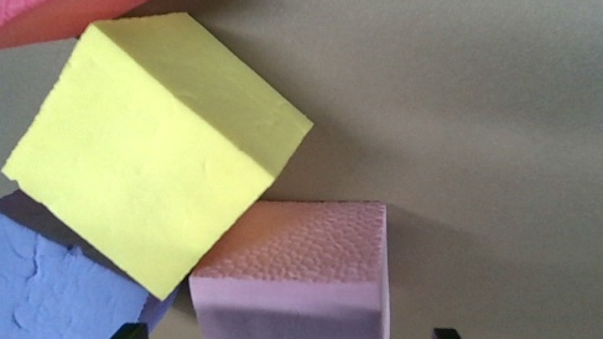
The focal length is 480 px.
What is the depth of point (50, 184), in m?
0.143
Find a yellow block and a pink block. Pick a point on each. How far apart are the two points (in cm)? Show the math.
Yellow block: at (156, 140), depth ≈ 13.3 cm
Pink block: at (290, 290), depth ≈ 14.4 cm
Difference across the image ≈ 5.7 cm
Depth difference = 14.4 − 13.3 = 1.1 cm
Distance = √(difference across the image² + depth difference²) = √(5.7² + 1.1²) = 5.8 cm
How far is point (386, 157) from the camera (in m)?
0.187
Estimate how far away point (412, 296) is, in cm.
20.8
